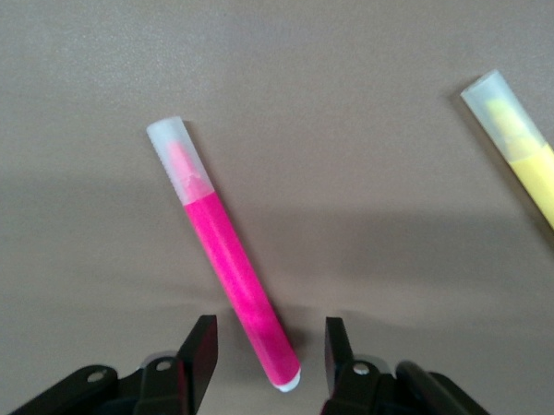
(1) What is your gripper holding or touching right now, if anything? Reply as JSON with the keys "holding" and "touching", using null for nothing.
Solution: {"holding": null, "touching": null}
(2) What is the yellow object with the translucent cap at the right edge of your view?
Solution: A highlighter or marker
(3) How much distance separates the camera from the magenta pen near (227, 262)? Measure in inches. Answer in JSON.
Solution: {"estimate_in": 5.9}
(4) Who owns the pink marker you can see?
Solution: I can't tell from the photo who owns it.
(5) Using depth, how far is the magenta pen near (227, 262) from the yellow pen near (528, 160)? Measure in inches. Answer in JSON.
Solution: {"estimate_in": 5.1}
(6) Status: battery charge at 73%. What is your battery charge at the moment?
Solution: My battery charge is at 73%.
